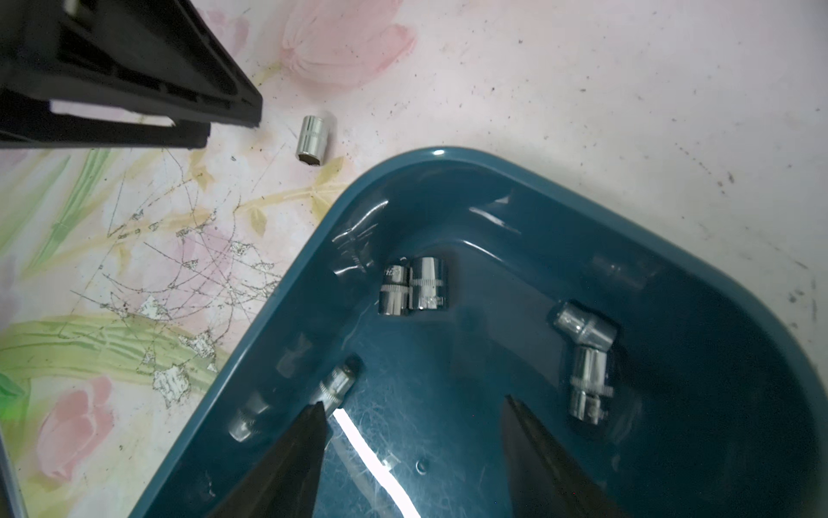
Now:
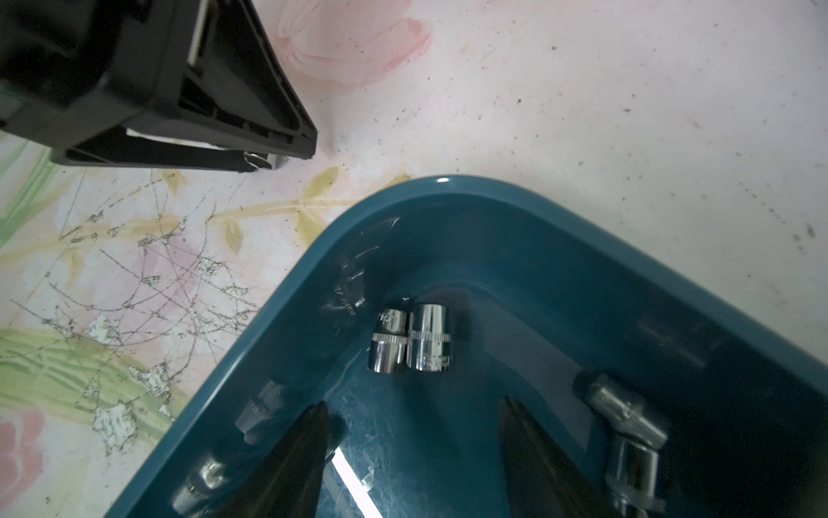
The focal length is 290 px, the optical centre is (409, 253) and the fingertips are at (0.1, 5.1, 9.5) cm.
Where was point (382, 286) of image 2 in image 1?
[386, 249]
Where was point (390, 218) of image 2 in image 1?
[388, 185]
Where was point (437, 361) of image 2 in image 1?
[433, 301]
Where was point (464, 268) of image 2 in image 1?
[453, 229]
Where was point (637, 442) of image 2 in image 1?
[591, 348]
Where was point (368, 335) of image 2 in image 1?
[377, 287]
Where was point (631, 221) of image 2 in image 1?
[589, 182]
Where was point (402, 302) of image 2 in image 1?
[402, 260]
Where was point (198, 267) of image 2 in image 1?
[230, 249]
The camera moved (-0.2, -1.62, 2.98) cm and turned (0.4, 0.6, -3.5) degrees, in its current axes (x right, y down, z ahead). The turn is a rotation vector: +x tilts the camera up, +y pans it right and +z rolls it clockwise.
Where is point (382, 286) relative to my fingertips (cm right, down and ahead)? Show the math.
Same point in image 1: (386, 249)
Lens distortion: small
Corrected for the turn = (386, 249) rotated by (-0.4, -0.6, 3.5) degrees = (383, 250)
Parallax in y = 250 - 286 = -36 px
Pixels from centre = 250 - 253 = -3 px
Depth = (focal length * move down - pixels from centre * move ahead) / parallax = (290 * (-1.62) - (-3) * 2.98) / (-36) = (-469.8 - (-8.94)) / (-36) = -460.86 / (-36) = 12.8 cm
Right of the camera = (x - centre x) * depth / focal length = (382 - 409) * 12.8 / 290 = -1.2 cm
Down from the camera = (y - centre y) * depth / focal length = (286 - 253) * 12.8 / 290 = 1.5 cm
Offset = (right, down, depth) - fingertips = (-1.2, 1.5, 12.8) - (0.1, 5.1, 9.5) = (-1.3, -3.6, 3.3) cm
If I closed now, would that point be between the fingertips? no
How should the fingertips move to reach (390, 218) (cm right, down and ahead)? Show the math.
Same point in image 1: (388, 185)
Lens distortion: small, but non-square pixels can throw off triangulation
Depth by eye ~ 8.8 cm
Right of the camera = (x - centre x) * depth / focal length = (390 - 409) * 8.8 / 290 = -0.6 cm
Down from the camera = (y - centre y) * depth / focal length = (218 - 253) * 8.8 / 290 = -1.1 cm
Offset = (right, down, depth) - fingertips = (-0.6, -1.1, 8.8) - (0.1, 5.1, 9.5) = (-0.7, -6.2, -0.7) cm
If I closed now, would that point be between the fingertips? no
